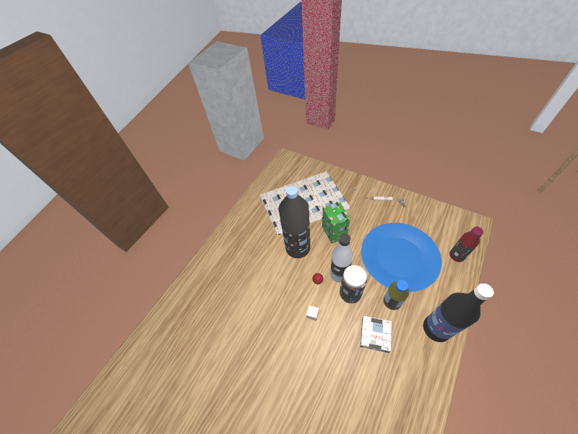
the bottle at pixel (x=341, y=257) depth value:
830 millimetres
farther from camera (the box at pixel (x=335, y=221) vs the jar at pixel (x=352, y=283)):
the box
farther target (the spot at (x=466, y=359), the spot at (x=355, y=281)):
the spot at (x=466, y=359)
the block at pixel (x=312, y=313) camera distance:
876 millimetres
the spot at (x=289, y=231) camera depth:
878 millimetres
